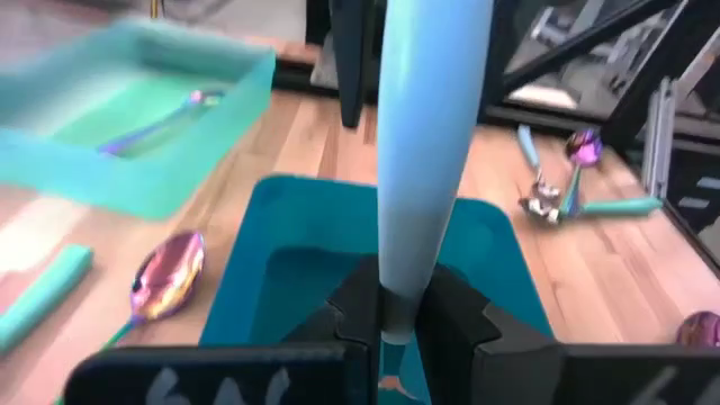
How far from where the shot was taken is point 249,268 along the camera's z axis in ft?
0.807

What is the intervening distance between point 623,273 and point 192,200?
0.402 meters

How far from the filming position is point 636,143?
19.81 inches

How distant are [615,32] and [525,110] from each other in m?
0.145

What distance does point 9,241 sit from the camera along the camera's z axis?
0.264 meters

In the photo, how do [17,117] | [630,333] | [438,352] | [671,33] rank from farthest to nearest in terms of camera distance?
[671,33], [17,117], [630,333], [438,352]

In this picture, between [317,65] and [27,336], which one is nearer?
[27,336]

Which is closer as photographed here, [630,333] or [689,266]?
[630,333]

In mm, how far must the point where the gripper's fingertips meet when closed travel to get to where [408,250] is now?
42

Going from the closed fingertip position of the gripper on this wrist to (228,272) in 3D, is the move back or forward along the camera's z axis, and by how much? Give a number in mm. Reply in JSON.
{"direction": "forward", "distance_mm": 92}

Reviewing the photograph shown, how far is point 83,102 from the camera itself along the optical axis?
0.390 metres

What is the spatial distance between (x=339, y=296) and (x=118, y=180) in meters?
0.266

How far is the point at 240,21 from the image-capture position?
2.988 metres

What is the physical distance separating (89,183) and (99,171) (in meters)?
0.024

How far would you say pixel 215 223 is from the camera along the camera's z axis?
308 millimetres

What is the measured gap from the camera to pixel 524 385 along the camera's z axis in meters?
0.045

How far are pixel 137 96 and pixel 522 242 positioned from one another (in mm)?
459

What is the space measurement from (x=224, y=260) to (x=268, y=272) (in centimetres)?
3.7

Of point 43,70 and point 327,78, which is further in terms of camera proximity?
point 327,78

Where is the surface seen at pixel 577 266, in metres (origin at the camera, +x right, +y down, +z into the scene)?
(0.200, 0.056, 0.337)

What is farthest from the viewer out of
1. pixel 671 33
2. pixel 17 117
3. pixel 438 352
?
pixel 671 33

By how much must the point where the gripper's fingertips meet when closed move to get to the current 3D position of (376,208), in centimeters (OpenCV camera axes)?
(0.0, -1.7, 17.0)

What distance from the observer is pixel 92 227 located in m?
0.285

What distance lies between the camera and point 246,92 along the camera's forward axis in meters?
0.384

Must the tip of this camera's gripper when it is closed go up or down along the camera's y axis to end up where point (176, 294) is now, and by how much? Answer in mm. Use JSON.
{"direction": "down", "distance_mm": 39}

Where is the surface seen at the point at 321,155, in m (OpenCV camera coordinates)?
(-0.046, -0.055, 0.402)

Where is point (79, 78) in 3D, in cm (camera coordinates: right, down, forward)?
(-30.8, -13.8, 39.0)
